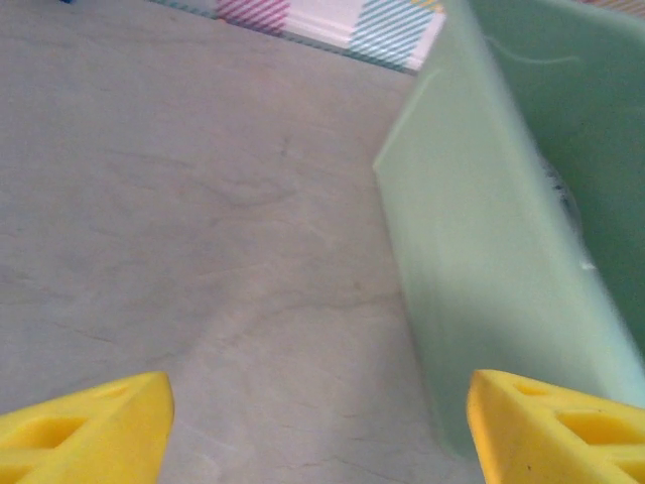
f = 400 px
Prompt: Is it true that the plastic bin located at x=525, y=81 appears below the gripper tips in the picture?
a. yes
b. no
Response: b. no

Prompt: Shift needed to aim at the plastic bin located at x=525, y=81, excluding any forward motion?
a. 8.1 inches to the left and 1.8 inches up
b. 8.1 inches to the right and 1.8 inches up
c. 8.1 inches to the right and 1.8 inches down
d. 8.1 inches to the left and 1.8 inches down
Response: b. 8.1 inches to the right and 1.8 inches up

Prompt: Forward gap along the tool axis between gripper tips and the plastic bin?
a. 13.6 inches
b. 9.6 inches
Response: a. 13.6 inches

